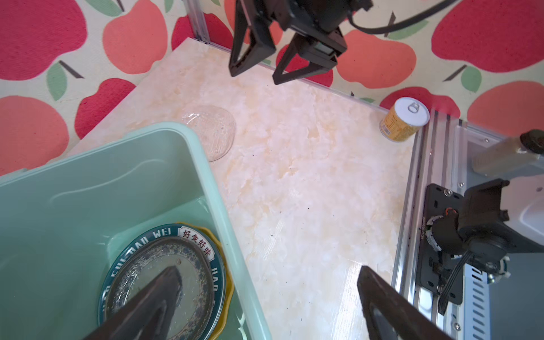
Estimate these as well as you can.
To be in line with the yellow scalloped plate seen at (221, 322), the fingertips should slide 6.6 cm left.
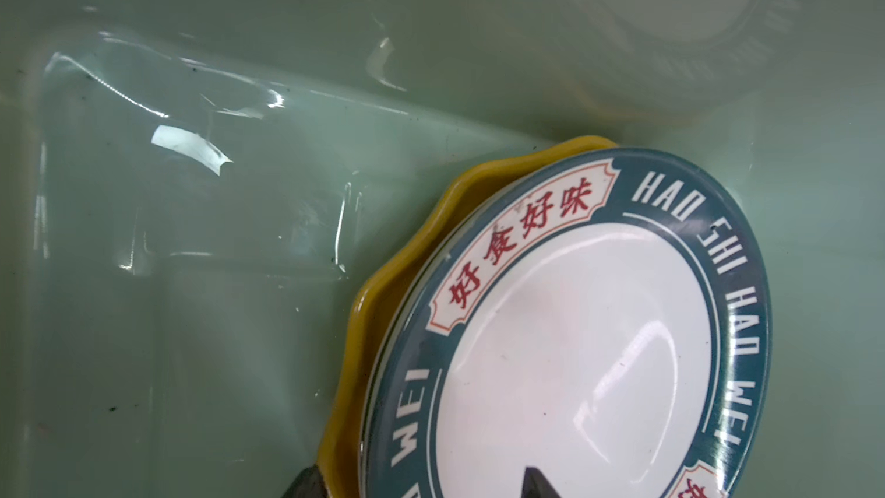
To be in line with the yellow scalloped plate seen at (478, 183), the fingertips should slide 2.0 cm right.
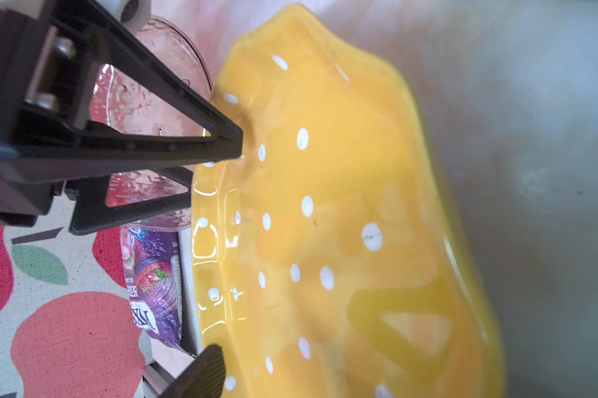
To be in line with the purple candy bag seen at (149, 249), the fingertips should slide 16.3 cm left.
